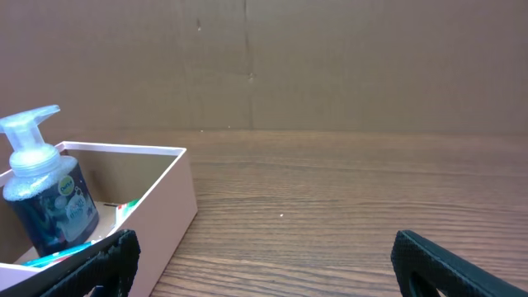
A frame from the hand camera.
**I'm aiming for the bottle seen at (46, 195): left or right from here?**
left

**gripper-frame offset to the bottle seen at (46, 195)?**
left: 0.233 metres, down: 0.094 metres and forward: 0.165 metres

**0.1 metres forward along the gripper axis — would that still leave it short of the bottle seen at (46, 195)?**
yes

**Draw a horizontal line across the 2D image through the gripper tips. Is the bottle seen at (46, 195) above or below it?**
above

